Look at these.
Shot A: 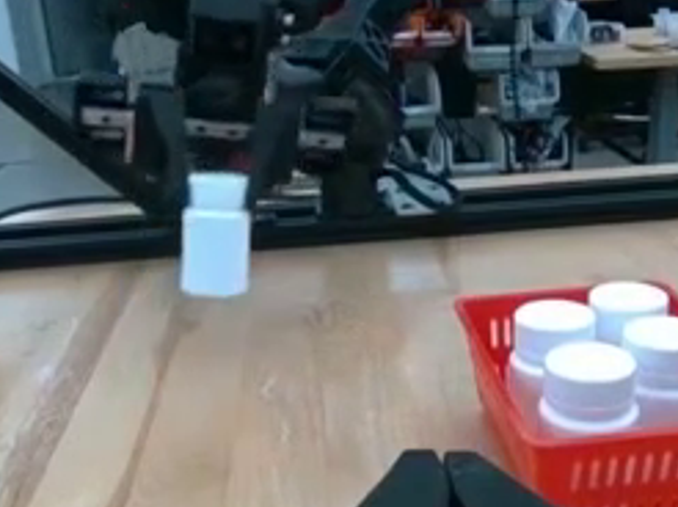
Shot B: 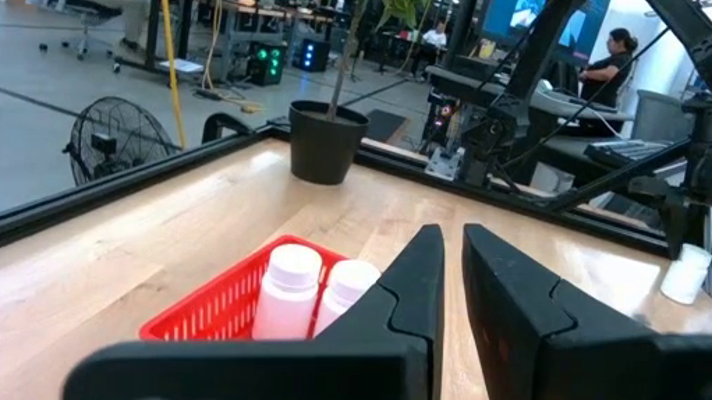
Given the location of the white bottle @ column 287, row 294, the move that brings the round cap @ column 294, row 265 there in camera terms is 0.003 meters left, 0.018 meters down and 0.008 meters back.
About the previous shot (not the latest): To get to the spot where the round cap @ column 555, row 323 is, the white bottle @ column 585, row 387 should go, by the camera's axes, 0.002 meters left, 0.025 meters up and 0.045 meters forward.
